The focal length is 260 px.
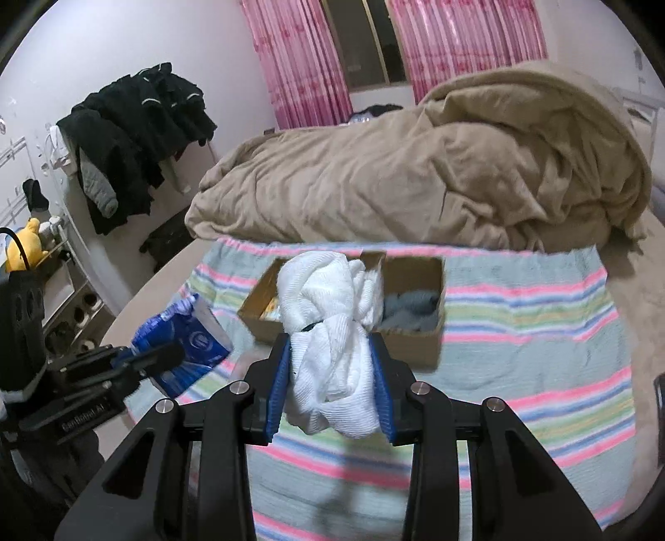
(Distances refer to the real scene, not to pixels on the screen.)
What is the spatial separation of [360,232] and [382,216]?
0.056m

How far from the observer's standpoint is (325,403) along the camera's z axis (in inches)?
3.71

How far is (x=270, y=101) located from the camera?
100.53 inches

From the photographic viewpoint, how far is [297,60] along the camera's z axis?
82.11 inches

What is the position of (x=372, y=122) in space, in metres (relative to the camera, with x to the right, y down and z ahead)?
(0.120, -0.411, 0.615)

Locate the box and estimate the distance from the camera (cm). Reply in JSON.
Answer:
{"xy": [410, 342], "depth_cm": 23.5}

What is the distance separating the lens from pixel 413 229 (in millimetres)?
412

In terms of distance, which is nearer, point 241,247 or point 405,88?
point 241,247

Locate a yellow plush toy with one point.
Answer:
(25, 246)

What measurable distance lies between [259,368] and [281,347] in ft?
0.052

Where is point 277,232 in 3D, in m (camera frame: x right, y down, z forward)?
(-0.121, -0.092, 0.586)

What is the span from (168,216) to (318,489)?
2.021m

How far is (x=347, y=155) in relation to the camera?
1.865 feet

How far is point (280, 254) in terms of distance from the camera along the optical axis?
506 mm

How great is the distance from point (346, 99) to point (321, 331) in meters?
2.901

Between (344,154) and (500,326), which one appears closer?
(500,326)

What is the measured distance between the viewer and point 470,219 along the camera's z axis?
1.212 ft

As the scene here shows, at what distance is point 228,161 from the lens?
73.9 centimetres

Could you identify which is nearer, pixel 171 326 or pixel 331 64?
pixel 171 326
